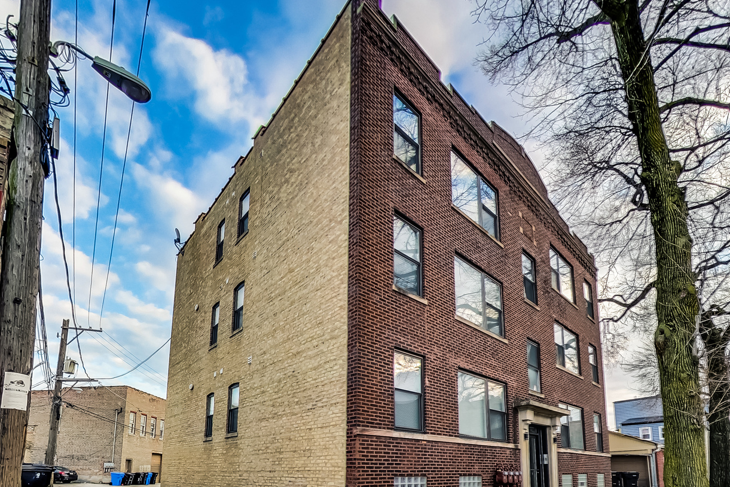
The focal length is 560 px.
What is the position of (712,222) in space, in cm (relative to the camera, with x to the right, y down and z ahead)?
(829, -50, 1317)

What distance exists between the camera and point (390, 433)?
1089 centimetres

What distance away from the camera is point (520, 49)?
1031cm

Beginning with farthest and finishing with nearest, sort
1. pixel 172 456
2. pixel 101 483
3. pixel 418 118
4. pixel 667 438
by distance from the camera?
pixel 101 483
pixel 172 456
pixel 418 118
pixel 667 438

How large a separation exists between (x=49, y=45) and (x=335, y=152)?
6587 millimetres

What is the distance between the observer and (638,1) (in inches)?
433

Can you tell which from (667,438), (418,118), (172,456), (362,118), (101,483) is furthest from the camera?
(101,483)

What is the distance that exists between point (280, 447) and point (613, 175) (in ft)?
34.0

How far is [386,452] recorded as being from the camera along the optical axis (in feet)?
35.0

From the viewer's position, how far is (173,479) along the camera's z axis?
20.3 meters

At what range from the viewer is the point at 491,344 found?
15216mm

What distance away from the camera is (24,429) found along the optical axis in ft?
22.1

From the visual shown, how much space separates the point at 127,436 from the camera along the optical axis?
1705 inches

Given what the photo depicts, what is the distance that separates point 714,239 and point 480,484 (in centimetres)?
794

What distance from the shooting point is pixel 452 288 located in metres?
14.1

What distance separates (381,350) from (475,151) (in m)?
8.23

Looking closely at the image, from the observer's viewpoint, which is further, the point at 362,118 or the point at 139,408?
the point at 139,408

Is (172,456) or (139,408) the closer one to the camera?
(172,456)

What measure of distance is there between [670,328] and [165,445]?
19.1m

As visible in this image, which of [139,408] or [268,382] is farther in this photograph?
[139,408]

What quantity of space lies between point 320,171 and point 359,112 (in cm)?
192

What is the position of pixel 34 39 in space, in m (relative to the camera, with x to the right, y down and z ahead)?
(-4.22, -2.60, 7.30)

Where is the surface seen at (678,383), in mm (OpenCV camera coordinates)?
(5781, 2580, 10070)
